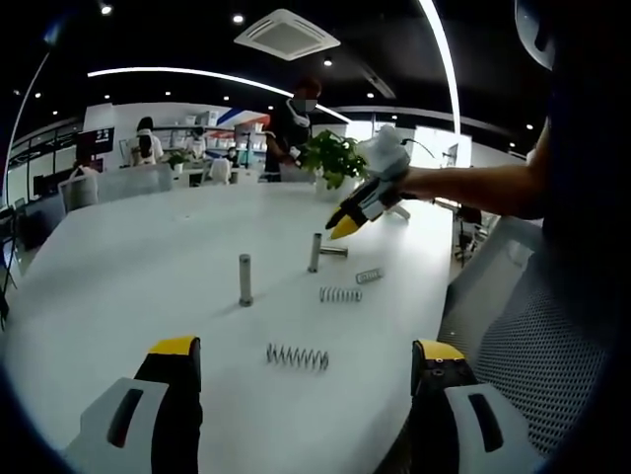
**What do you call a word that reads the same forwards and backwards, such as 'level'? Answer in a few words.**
A palindrome

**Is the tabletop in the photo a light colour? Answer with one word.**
Yes

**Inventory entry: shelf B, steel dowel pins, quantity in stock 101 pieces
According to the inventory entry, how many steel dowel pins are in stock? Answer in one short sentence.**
There are 101 pieces in stock.

**Out of the potted plant at [330, 159] and pixel [175, 349], which one is the farther away?**
potted plant at [330, 159]

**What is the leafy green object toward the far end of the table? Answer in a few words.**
A potted plant

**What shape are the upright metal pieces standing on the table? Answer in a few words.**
Cylindrical, like short rods

